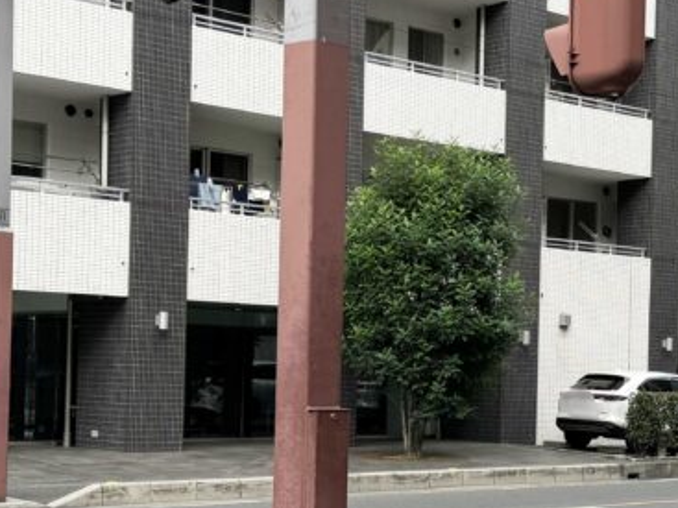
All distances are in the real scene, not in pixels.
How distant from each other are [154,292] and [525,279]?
8.50 metres

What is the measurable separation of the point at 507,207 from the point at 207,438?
7315mm

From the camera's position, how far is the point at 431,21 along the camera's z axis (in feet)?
104

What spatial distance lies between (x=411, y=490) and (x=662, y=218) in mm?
14590

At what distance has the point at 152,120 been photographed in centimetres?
2584

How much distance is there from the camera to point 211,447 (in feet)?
87.9

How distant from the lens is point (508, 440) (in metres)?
30.8

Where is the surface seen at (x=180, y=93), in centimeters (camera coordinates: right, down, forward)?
(-259, -265, 2623)

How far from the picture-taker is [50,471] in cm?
2168

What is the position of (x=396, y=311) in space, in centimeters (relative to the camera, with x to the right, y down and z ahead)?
(93, 92, 2448)

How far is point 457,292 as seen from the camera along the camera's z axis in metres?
24.6

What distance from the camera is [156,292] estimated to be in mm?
25858

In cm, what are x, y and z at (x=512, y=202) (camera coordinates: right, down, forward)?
(300, -89, 2630)

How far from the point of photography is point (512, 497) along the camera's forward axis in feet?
64.7

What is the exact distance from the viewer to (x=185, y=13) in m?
26.5

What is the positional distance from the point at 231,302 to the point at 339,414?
2148cm

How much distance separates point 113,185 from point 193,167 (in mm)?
2523

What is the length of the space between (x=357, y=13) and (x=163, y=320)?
7.75 meters
